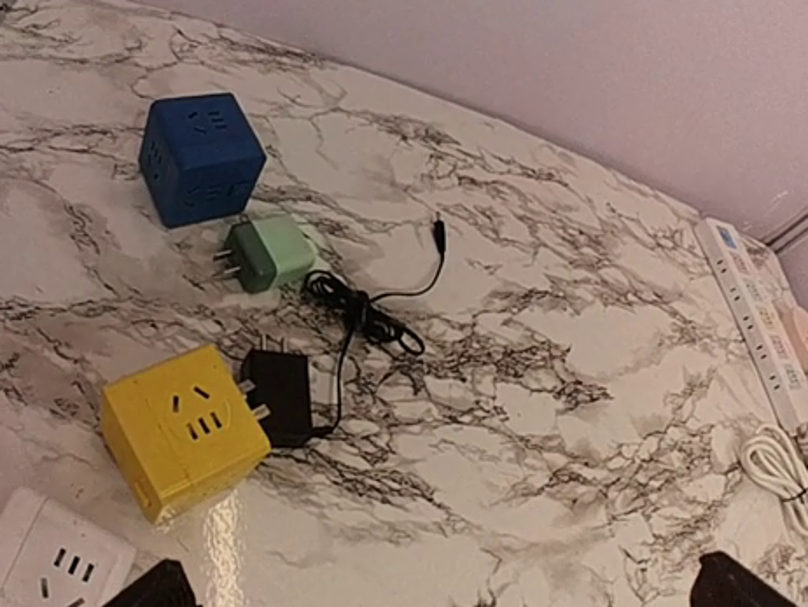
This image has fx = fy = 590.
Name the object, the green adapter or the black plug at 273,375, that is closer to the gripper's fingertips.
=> the black plug
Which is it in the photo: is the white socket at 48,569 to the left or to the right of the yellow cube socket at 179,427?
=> left
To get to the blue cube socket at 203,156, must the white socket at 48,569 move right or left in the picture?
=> right
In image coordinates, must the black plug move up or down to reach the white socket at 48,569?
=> down
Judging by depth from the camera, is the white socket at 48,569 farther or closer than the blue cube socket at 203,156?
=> closer
